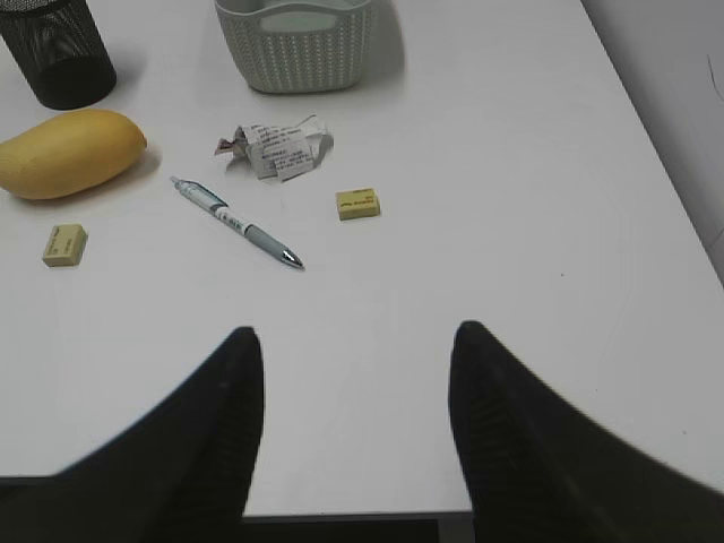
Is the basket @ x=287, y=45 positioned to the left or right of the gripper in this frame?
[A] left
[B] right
[A] left

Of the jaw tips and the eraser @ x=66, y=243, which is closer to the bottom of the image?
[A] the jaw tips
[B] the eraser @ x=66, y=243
[A] the jaw tips

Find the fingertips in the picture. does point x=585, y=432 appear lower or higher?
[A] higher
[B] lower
[B] lower

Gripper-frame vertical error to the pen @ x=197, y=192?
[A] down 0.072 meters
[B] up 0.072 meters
[A] down 0.072 meters

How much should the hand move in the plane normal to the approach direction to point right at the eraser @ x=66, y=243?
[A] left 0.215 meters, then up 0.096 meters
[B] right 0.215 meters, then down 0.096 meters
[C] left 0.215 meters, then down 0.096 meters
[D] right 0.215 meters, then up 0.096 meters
[C] left 0.215 meters, then down 0.096 meters

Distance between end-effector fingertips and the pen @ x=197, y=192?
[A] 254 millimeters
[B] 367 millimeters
[B] 367 millimeters

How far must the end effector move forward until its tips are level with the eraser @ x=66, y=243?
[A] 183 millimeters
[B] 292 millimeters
[B] 292 millimeters

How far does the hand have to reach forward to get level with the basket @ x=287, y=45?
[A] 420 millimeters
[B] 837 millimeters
[A] 420 millimeters

